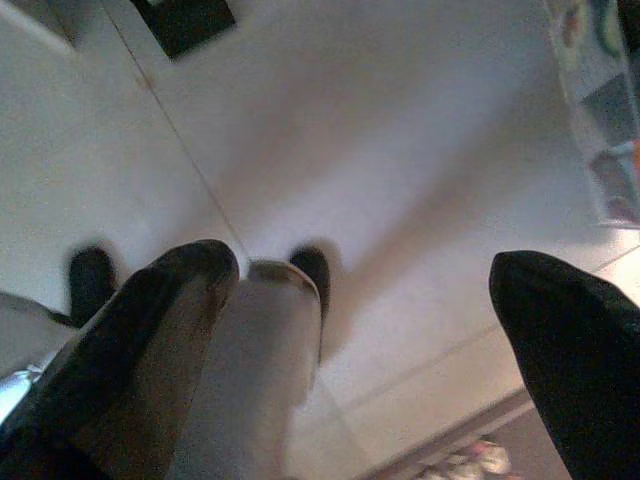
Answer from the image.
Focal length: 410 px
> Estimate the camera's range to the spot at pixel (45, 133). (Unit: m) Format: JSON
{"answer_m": 0.583}
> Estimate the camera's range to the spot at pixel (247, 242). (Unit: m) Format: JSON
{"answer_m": 0.598}
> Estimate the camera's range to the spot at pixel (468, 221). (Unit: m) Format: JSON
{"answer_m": 0.601}
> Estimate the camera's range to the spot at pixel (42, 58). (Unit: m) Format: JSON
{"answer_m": 0.573}
